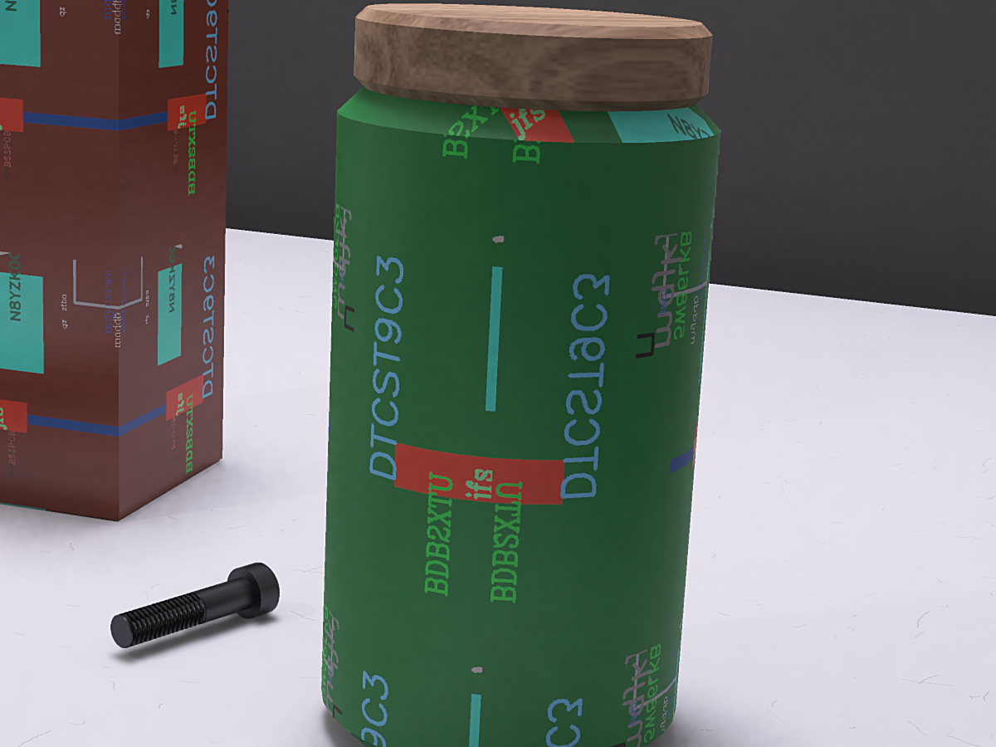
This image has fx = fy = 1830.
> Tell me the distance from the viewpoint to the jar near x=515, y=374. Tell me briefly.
The jar near x=515, y=374 sits 0.330 meters from the camera.
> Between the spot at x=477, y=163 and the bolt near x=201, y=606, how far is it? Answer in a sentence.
The real-world distance between the bolt near x=201, y=606 and the spot at x=477, y=163 is approximately 0.147 meters.
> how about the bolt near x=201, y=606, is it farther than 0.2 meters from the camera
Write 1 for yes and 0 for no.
1
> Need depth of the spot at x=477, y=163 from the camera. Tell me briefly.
The spot at x=477, y=163 sits 0.322 meters from the camera.
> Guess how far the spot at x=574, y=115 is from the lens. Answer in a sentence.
Seen from the camera, the spot at x=574, y=115 lies at a depth of 0.324 meters.
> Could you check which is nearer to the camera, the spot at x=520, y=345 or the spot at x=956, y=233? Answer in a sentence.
Between the spot at x=520, y=345 and the spot at x=956, y=233, the one closer to the camera is the spot at x=520, y=345.
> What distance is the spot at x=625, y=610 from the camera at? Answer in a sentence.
The estimated depth of the spot at x=625, y=610 from the camera is 0.349 meters.
